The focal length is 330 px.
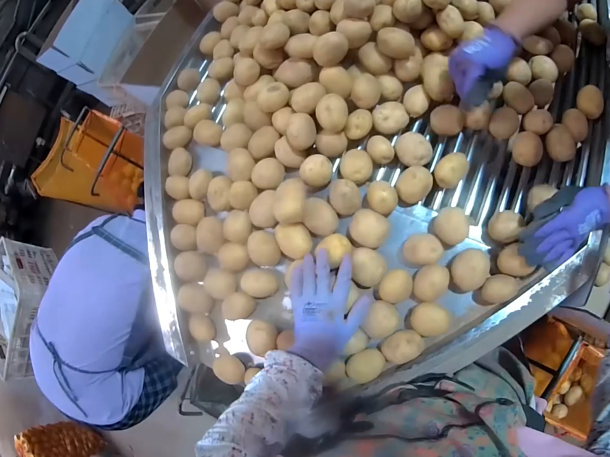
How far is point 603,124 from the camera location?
42.5cm

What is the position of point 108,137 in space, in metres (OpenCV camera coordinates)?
(-0.727, -0.321, 1.032)

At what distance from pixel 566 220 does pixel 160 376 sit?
0.957 metres

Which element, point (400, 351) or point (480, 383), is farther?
point (400, 351)

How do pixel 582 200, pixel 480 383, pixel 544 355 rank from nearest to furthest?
pixel 582 200 → pixel 480 383 → pixel 544 355

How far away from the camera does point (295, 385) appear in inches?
16.69

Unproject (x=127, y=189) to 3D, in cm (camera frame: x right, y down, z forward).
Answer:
(-79.7, -16.9, 133.1)

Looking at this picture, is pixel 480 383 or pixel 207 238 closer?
pixel 480 383

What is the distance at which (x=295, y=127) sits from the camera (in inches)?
21.81

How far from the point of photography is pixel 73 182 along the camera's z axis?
3.656 ft

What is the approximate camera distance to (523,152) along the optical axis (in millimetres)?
471

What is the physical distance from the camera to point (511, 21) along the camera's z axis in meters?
0.346

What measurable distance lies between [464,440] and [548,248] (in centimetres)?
29.6

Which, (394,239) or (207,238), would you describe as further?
(207,238)

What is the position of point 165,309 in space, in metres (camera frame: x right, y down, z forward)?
(-0.289, 0.164, 0.627)

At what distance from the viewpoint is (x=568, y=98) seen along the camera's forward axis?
474 mm

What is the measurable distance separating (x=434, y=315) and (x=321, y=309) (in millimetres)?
176

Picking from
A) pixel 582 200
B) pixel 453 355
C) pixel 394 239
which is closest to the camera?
pixel 582 200

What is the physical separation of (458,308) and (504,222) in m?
0.157

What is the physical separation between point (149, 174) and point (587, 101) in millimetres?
932

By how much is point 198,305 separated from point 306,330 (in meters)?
0.262

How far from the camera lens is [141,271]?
2.475 feet

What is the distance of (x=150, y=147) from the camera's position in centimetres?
71.7
